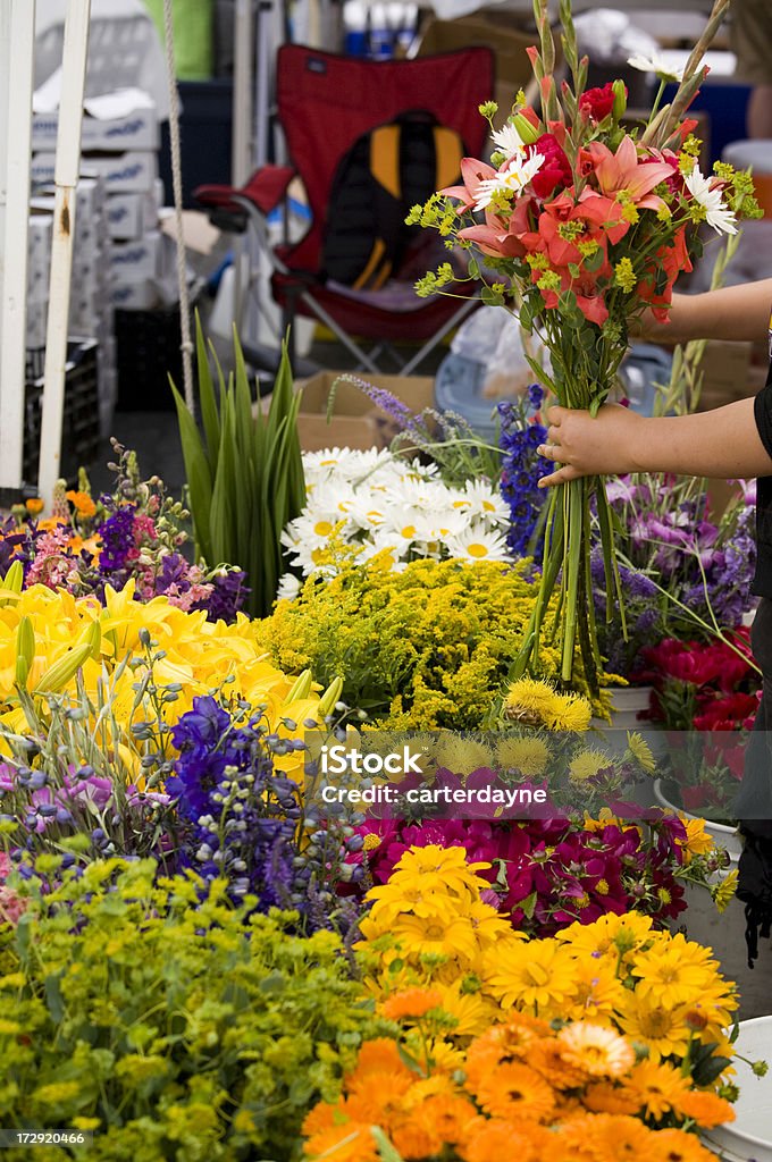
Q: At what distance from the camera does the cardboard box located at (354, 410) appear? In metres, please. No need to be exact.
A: The camera is 3.92 m from the cardboard box located at (354, 410).
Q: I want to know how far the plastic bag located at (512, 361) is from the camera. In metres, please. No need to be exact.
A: It's about 4.31 m away.
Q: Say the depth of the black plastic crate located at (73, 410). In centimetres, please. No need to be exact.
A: The depth is 389 cm.
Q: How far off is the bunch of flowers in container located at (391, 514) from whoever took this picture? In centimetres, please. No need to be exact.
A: The bunch of flowers in container located at (391, 514) sits about 287 cm away.
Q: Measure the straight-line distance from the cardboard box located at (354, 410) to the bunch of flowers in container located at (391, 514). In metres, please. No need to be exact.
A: About 1.08 m apart.
